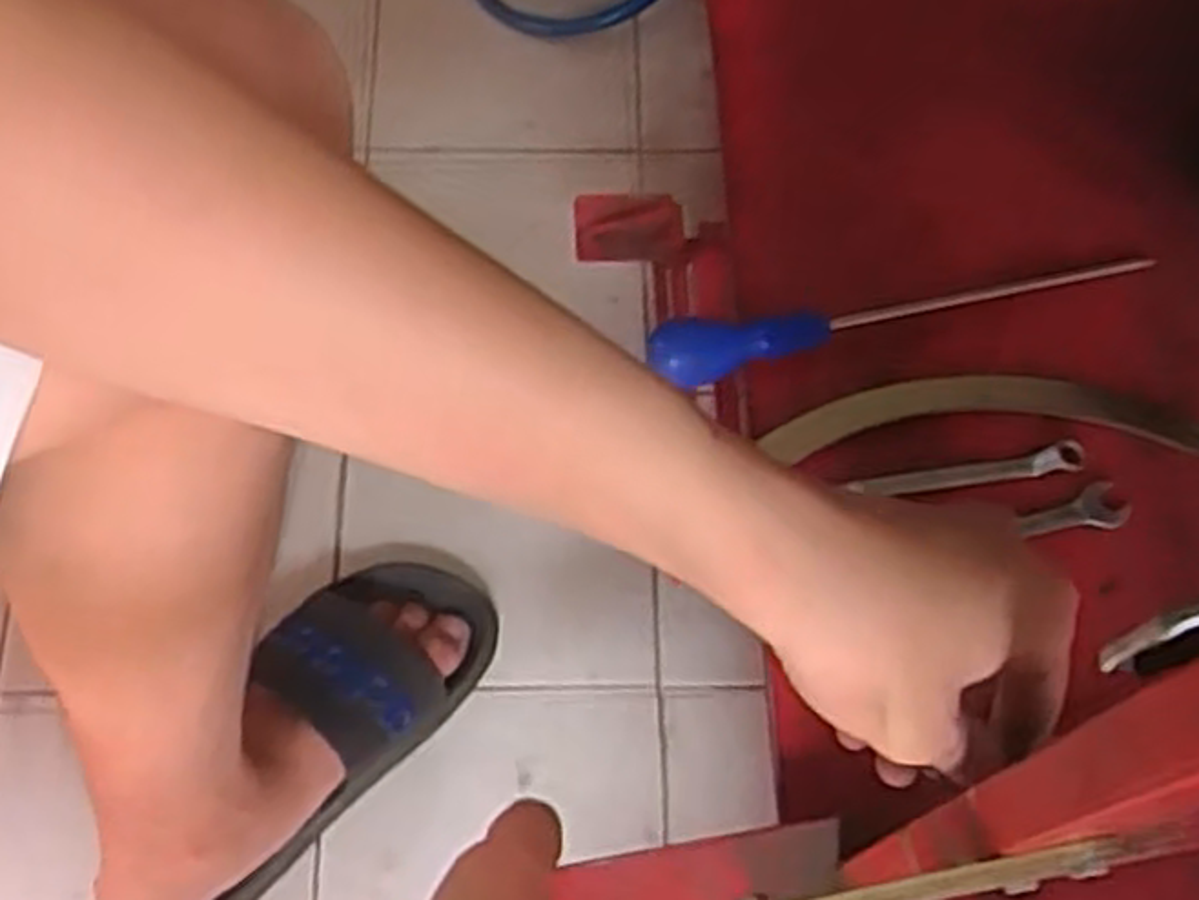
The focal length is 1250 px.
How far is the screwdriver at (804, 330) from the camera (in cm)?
63.7
